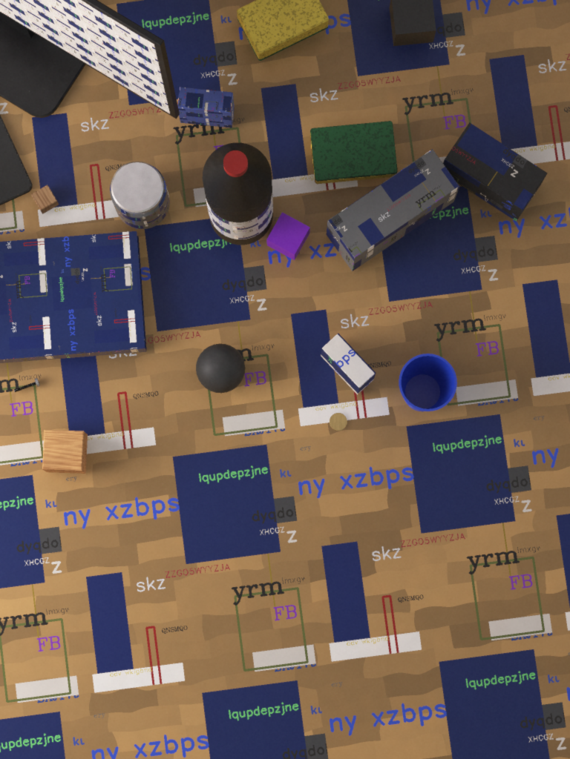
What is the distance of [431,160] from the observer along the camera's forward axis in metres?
2.72

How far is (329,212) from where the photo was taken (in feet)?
9.23

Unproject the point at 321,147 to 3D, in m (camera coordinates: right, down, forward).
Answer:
(0.050, -0.319, 2.797)

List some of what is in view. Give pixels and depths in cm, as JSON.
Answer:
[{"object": "jar", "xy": [139, 195], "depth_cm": 270.8}, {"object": "box", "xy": [493, 171], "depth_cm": 274.2}]

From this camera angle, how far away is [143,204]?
270.7 centimetres

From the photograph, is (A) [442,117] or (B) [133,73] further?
(A) [442,117]

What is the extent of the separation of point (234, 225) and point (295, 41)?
0.32 metres

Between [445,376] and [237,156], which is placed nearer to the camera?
[237,156]

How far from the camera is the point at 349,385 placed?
2.77 metres

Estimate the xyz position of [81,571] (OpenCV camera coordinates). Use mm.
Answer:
(-275, 260, 2752)

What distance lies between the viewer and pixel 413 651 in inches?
107.81

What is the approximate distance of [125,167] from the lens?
8.900ft

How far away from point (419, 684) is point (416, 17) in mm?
907

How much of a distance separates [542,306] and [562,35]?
385 mm

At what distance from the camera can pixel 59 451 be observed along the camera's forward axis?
2719 mm

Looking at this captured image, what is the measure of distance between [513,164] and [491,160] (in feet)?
0.10

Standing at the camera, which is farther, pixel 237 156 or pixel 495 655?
pixel 495 655

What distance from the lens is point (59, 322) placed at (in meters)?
2.76
